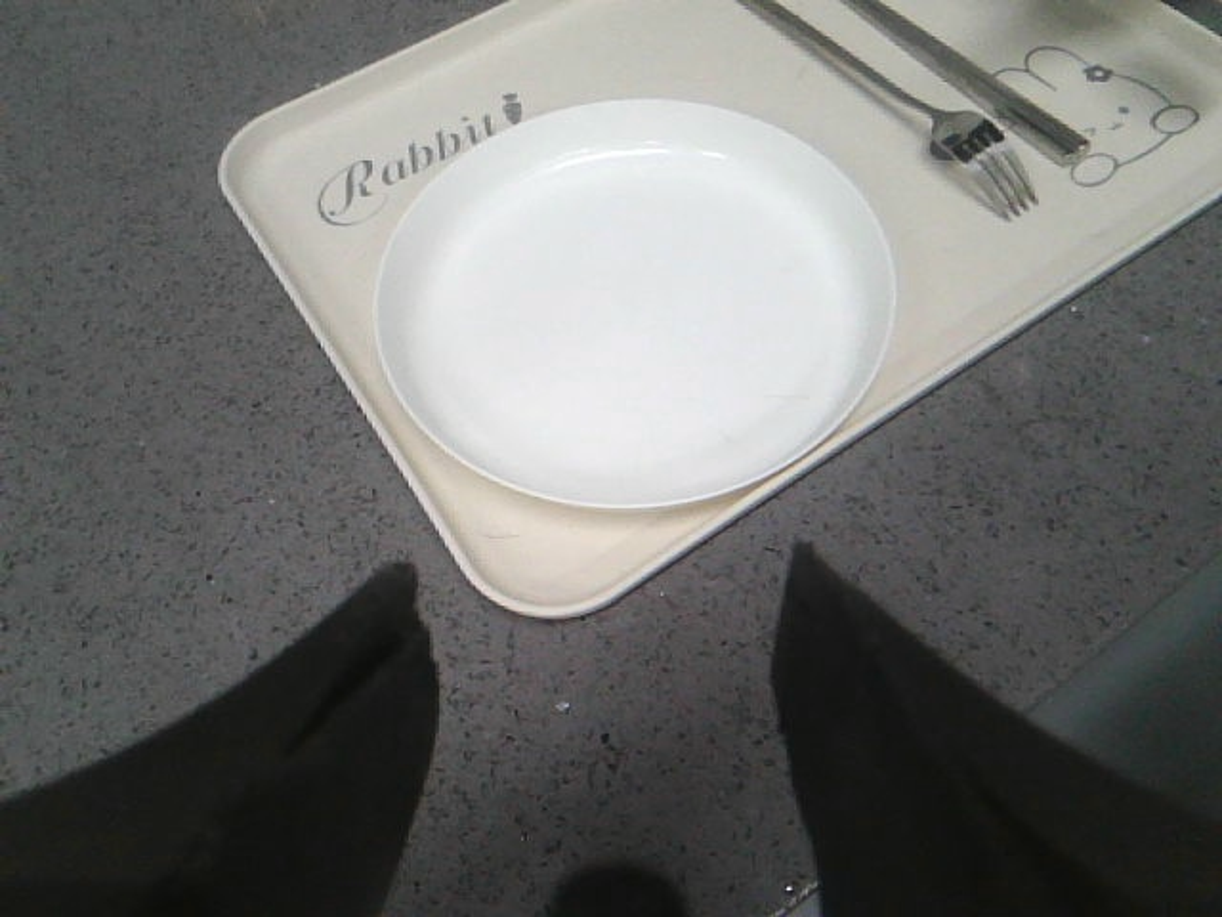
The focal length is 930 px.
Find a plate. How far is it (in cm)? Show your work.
Position in the image: (634, 304)
Edge pixels: (377, 303), (894, 303)
Size in the image = 894 - 377 = 517 px
Actual size ≈ 18.3 cm
Depth = focal length × actual size / size in the image = 930 × 18.3 / 517 = 32.9 cm
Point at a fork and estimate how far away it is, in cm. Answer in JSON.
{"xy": [965, 138], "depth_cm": 36.7}
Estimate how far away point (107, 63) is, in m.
0.454
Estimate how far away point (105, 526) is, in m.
0.319
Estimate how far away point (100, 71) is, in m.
0.451
